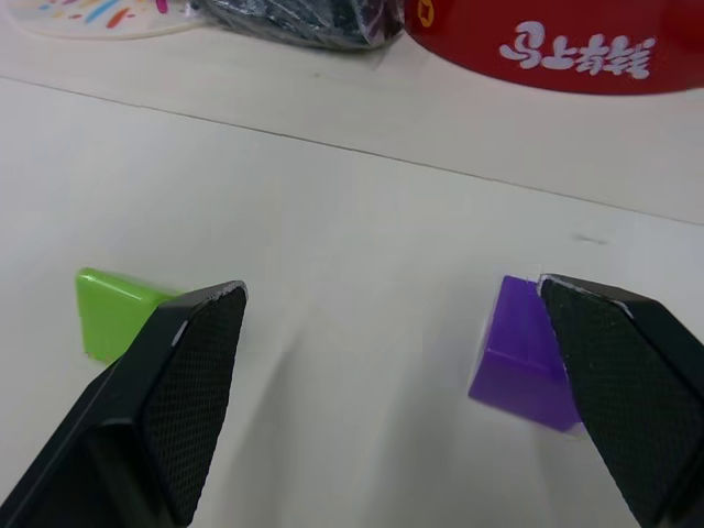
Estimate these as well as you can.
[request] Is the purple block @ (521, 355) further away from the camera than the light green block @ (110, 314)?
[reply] No.
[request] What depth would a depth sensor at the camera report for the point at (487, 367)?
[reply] 11.1 cm.
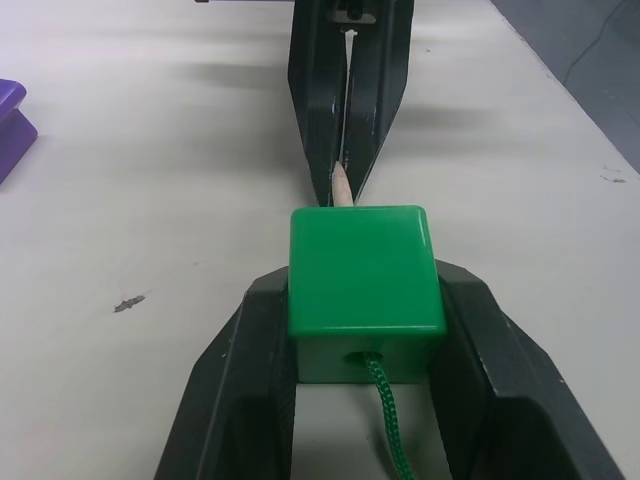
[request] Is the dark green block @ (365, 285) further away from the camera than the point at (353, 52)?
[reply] No.
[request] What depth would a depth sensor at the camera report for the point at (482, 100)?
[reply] 15.9 cm.
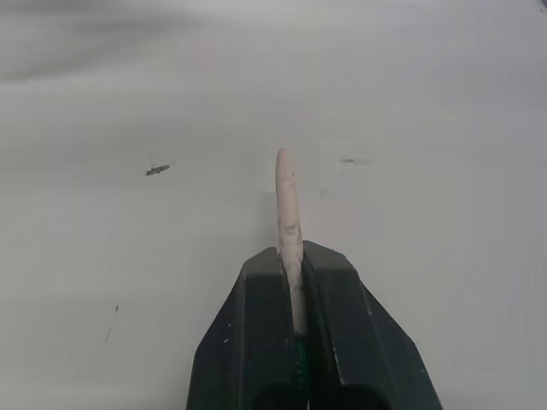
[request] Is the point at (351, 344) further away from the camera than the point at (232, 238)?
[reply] No.
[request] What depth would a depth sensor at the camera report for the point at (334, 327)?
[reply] 6.4 cm.
